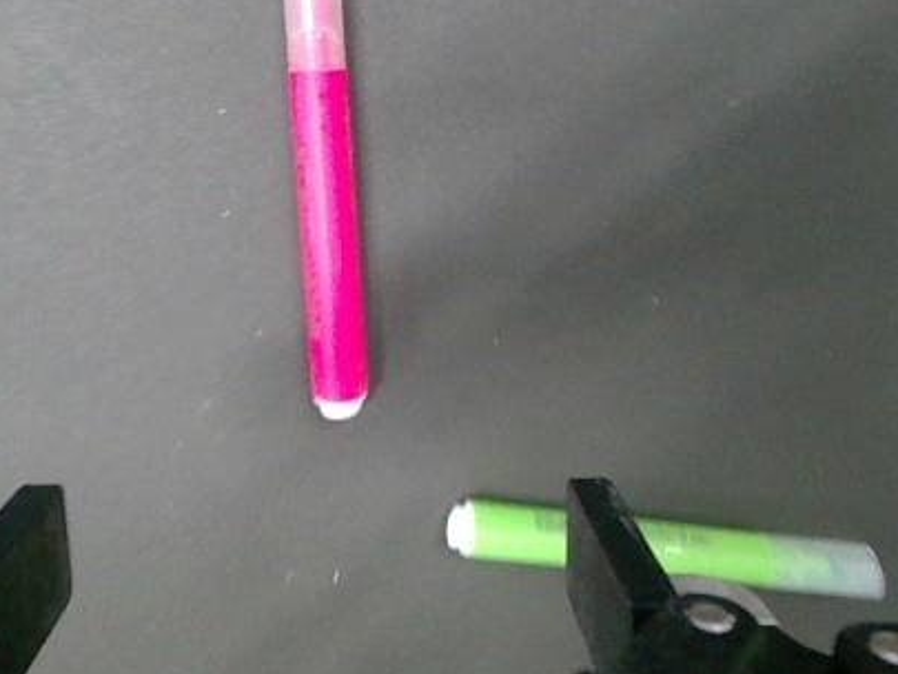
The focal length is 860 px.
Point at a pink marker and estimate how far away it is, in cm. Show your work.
Pixel: (320, 131)
Edges: (299, 177), (354, 173)
Apparent size = √((354 − 299)² + (177 − 173)²) = 55 px
Physical size ≈ 1.5 cm
Depth = focal length × physical size / apparent size = 860 × 1.5 / 55 = 23.5 cm
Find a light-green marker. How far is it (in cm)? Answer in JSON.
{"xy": [493, 530], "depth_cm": 25.6}
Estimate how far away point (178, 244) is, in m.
0.25
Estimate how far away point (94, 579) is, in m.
0.27
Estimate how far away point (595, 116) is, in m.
0.24
